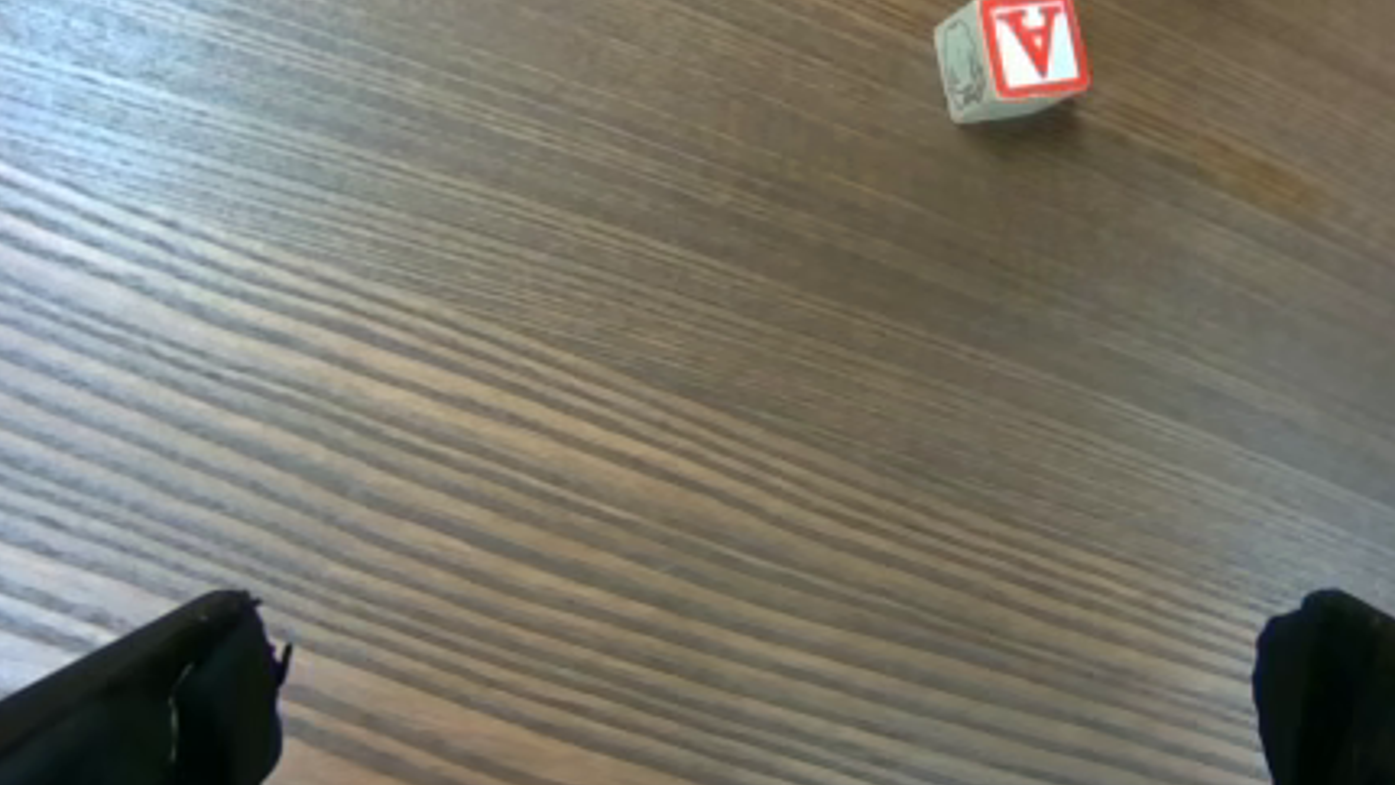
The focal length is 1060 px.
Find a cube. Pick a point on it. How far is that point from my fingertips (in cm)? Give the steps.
Where the fingertips would meet: at (773, 648), depth: about 9.5 cm
Cube: at (1010, 43), depth: about 28.5 cm
Ahead = object depth - fingertip depth = 28.5 - 9.5 = 19.0 cm
Right of the fingertips: about 6.2 cm
Down from the fingertips: about -9.7 cm
Distance = sqrt(ahead^2 + right^2 + down^2) = sqrt(19.0^2 + 6.2^2 + (-9.7)^2) = 22.2 cm
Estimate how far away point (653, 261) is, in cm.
28.5
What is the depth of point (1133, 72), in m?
0.329
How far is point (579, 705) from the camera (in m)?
0.270
